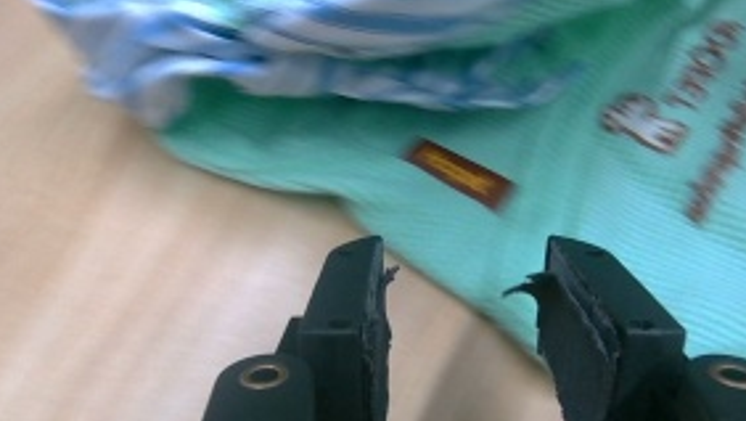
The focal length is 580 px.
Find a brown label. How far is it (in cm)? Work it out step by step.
Position in the image: (448, 168)
Opposite edges: (410, 149), (507, 197)
Size in pixels = √((507 - 410)² + (197 - 149)²) = 108 px
Physical size ≈ 3.0 cm
Depth = focal length × physical size / size in pixels = 580 × 3.0 / 108 = 16.1 cm
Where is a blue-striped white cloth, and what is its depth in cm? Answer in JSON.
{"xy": [292, 38], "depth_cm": 13.3}
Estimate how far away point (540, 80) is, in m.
0.16
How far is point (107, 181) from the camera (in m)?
0.16
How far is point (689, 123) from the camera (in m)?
0.16
